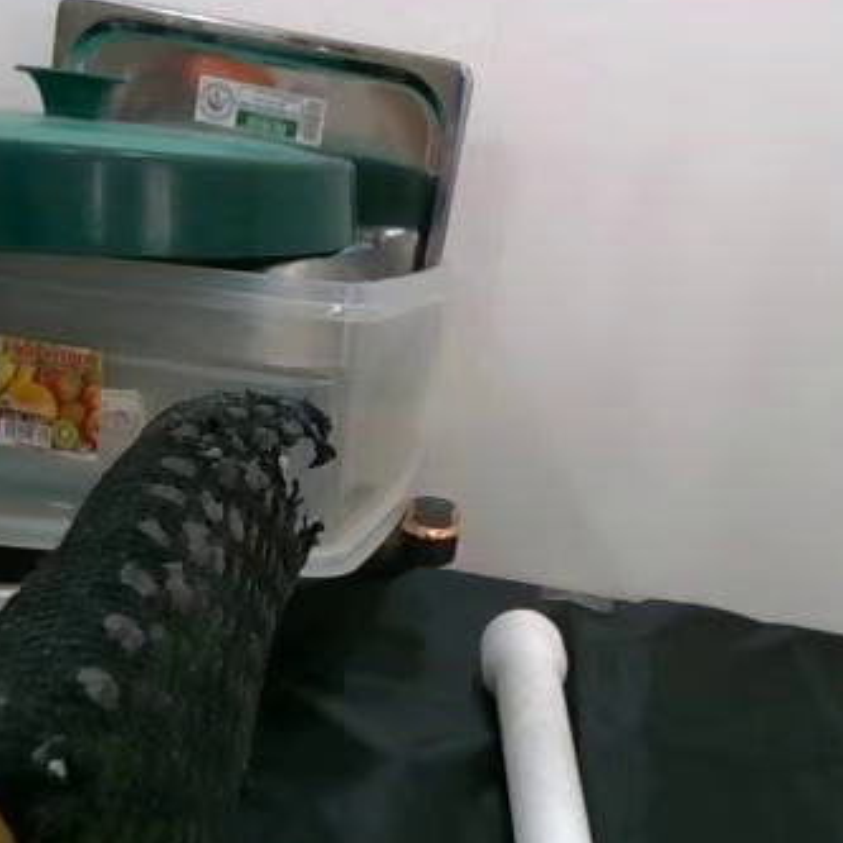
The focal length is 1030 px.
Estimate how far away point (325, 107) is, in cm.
70.4
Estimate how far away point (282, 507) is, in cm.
8.8
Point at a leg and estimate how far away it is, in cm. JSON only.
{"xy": [550, 824], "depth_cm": 42.9}
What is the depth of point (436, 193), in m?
0.71
